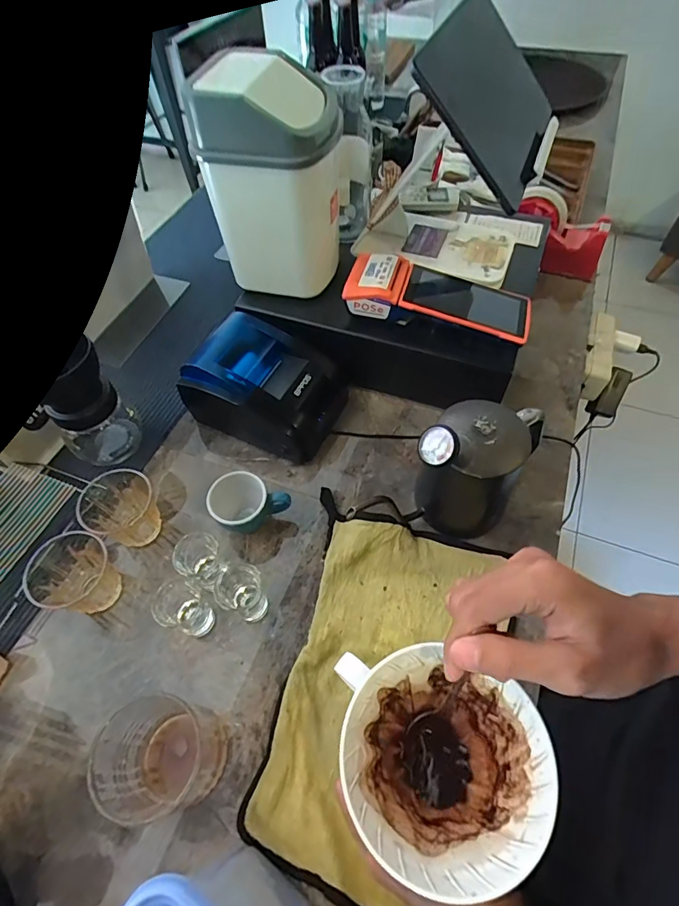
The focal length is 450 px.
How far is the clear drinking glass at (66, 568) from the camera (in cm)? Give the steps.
Edges: (21, 580), (122, 580)
Physical span ~ 10.2 cm
Apparent span = 122 - 21 = 101 px
Distance from the camera = focal length * physical span / apparent span = 450 * 10.2 / 101 = 45.4 cm
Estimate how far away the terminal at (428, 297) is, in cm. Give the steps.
Edges: (345, 280), (531, 314)
Physical span ~ 22.9 cm
Apparent span = sqrt((531 - 345)**2 + (314 - 280)**2) = 189 px
Distance from the camera = focal length * physical span / apparent span = 450 * 22.9 / 189 = 54.5 cm
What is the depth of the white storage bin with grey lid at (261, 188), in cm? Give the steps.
Edges: (249, 47), (304, 298)
Physical span ~ 29.6 cm
Apparent span = sqrt((304 - 249)**2 + (298 - 47)**2) = 257 px
Distance from the camera = focal length * physical span / apparent span = 450 * 29.6 / 257 = 51.8 cm
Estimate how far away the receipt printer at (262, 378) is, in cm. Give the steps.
Edges: (193, 353), (333, 427)
Physical span ~ 20.0 cm
Apparent span = sqrt((333 - 193)**2 + (427 - 353)**2) = 158 px
Distance from the camera = focal length * physical span / apparent span = 450 * 20.0 / 158 = 57.0 cm
